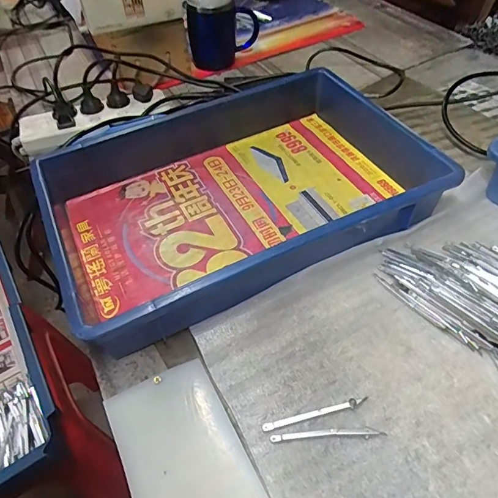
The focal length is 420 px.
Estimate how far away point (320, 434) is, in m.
0.353
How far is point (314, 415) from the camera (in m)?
0.365
